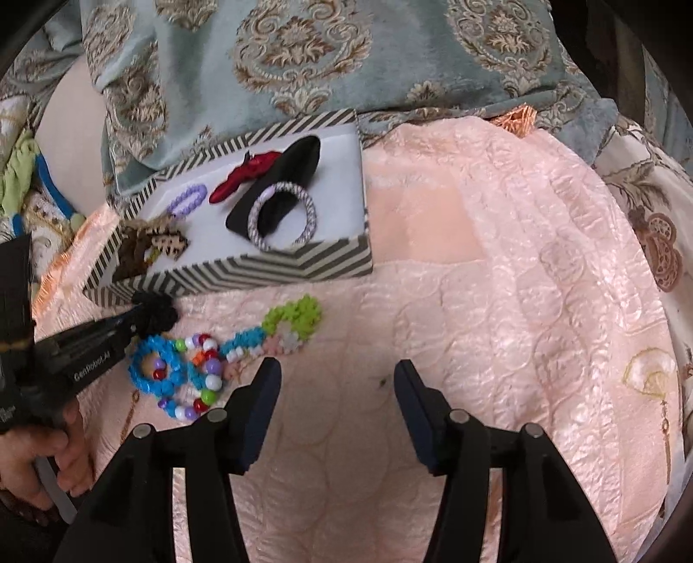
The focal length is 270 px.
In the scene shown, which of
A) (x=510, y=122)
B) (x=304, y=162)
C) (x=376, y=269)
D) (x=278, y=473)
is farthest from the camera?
(x=510, y=122)

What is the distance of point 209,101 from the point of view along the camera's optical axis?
0.30 metres

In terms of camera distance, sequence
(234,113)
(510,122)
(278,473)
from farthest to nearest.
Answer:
(234,113) → (510,122) → (278,473)

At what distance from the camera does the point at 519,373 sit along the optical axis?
0.11 metres

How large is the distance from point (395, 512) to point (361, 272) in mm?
137

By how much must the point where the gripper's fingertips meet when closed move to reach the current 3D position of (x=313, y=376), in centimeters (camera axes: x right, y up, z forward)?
(-1.3, -0.7, 1.0)

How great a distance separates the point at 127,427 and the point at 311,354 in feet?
0.52

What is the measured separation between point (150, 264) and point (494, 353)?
32.1 centimetres

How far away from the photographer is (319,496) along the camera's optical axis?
0.10 meters

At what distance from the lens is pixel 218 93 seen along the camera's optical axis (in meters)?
0.29

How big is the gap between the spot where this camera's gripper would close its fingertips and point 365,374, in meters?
0.02

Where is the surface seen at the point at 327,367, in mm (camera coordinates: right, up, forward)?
(-4, -39, 141)

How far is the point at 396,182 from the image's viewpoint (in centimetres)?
22.3

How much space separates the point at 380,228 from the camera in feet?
0.63

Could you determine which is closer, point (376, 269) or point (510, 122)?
point (376, 269)

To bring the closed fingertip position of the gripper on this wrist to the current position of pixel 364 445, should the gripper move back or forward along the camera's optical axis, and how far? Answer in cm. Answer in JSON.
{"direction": "back", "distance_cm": 1.8}

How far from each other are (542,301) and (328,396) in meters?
0.14

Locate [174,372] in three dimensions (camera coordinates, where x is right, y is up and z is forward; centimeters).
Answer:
(-10.5, -5.0, 14.7)

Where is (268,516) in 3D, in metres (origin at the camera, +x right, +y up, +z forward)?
(-0.032, -0.108, 0.093)

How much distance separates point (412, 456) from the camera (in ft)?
0.33

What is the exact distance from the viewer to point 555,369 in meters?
0.10

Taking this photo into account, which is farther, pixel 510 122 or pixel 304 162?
pixel 510 122

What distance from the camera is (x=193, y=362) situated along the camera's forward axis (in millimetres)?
150

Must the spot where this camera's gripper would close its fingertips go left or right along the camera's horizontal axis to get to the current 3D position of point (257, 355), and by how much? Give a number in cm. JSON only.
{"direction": "left", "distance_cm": 4.8}

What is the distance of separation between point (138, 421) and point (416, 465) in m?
0.18

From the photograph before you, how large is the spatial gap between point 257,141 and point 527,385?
374mm

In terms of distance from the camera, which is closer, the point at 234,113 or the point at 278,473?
the point at 278,473
